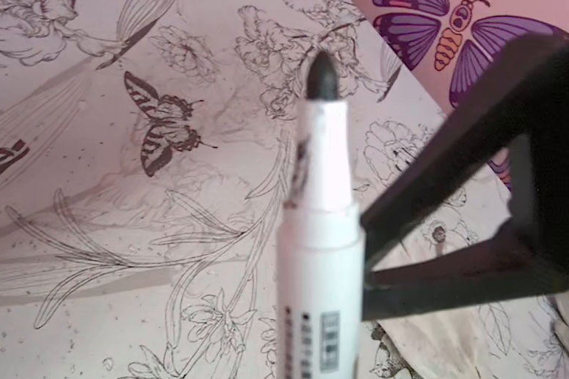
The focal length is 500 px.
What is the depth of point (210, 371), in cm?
31.0
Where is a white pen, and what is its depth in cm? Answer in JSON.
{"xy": [316, 287], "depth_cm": 7.2}
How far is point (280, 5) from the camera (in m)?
0.56
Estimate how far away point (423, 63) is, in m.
0.69
